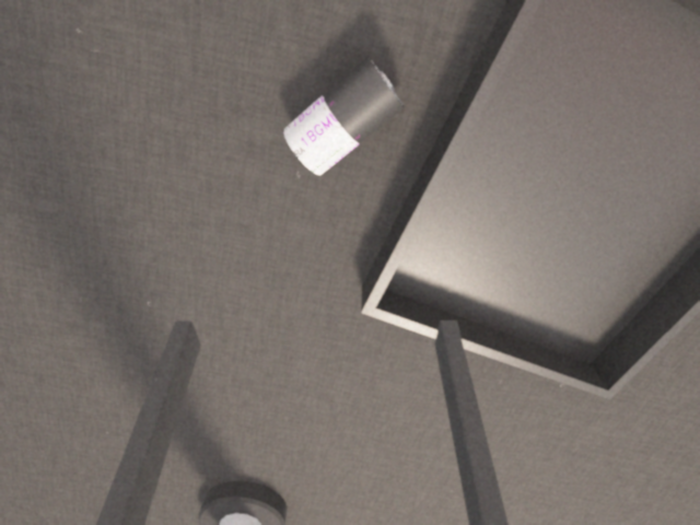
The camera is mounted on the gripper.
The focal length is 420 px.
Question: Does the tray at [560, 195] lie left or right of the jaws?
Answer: right

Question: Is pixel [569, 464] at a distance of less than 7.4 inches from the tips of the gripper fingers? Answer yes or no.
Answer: no

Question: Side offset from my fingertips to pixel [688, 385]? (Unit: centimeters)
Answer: 29.6 to the right

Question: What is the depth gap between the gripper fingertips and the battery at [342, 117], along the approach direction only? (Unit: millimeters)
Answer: 128

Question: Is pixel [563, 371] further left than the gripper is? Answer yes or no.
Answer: no

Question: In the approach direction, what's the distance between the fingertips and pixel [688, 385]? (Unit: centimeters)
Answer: 10.4

